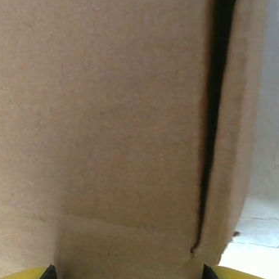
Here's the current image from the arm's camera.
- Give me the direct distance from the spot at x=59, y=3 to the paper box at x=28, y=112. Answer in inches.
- It's about 1.1 inches.
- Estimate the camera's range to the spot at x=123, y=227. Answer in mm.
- The depth is 80 millimeters.
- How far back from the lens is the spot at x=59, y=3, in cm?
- Depth: 7.3 centimeters.
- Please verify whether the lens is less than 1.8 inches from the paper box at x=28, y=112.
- nope
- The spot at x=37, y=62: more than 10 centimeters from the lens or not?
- nope
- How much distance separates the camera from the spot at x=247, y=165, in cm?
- The camera is 11.0 centimeters from the spot at x=247, y=165.
